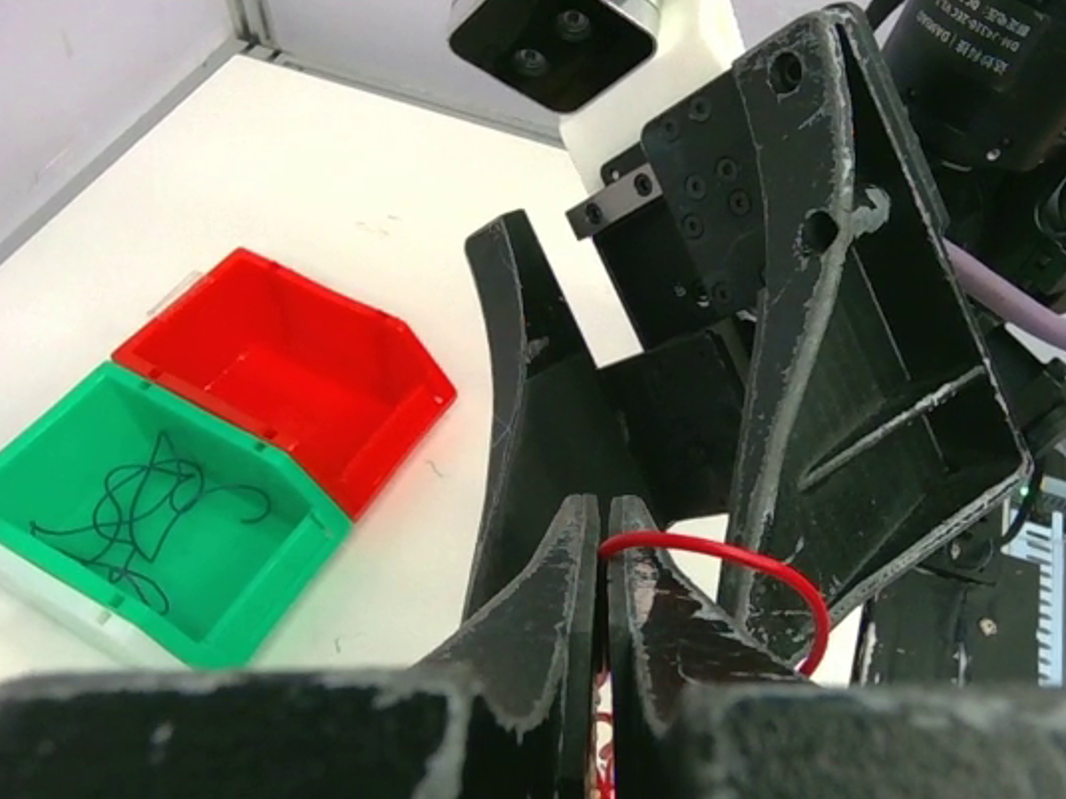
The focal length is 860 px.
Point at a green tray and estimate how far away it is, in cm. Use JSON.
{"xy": [160, 509], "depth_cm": 55.7}
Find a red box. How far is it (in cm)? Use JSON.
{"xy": [289, 358], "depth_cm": 64.2}
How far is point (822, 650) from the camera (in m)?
0.14
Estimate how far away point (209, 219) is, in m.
0.72
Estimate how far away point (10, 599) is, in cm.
51.5
